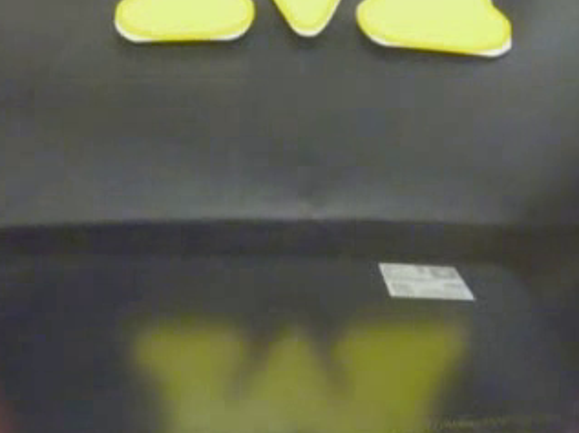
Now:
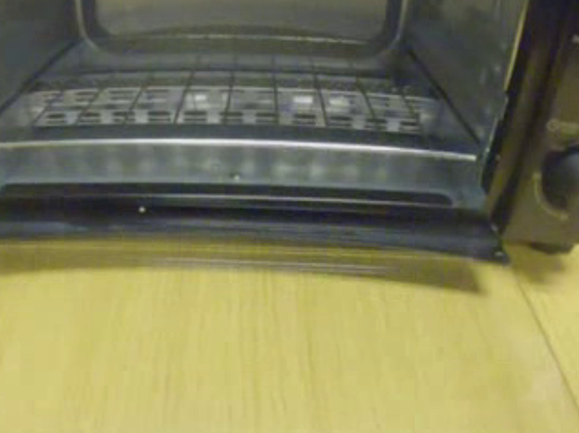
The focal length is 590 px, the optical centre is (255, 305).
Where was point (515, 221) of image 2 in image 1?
out of view
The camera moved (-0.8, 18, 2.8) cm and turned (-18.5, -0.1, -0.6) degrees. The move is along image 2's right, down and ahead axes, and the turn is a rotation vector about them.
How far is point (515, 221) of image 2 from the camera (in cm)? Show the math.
Match in image 1: out of view, so can't triangulate
Depth by eye ≈ 24.5 cm
